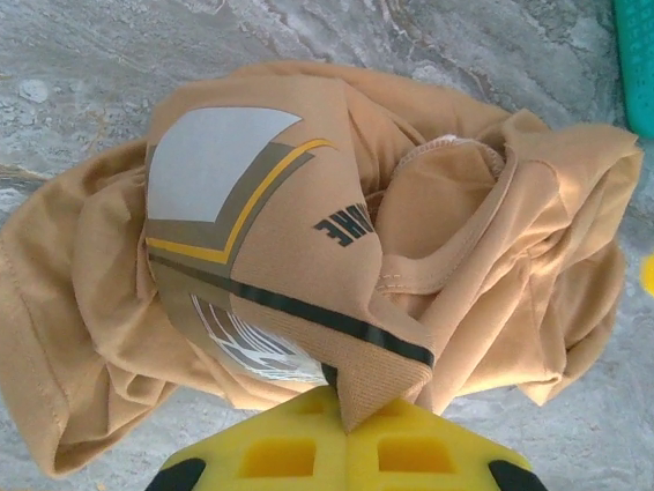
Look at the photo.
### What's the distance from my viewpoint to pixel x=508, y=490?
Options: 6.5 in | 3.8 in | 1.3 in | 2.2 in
2.2 in

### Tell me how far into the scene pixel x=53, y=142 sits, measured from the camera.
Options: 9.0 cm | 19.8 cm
19.8 cm

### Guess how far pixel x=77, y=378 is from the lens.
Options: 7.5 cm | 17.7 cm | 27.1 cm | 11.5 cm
17.7 cm

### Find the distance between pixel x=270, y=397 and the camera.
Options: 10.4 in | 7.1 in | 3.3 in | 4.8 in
7.1 in

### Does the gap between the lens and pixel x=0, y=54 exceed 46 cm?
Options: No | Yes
No

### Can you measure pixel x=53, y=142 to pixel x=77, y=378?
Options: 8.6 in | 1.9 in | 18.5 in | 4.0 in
4.0 in

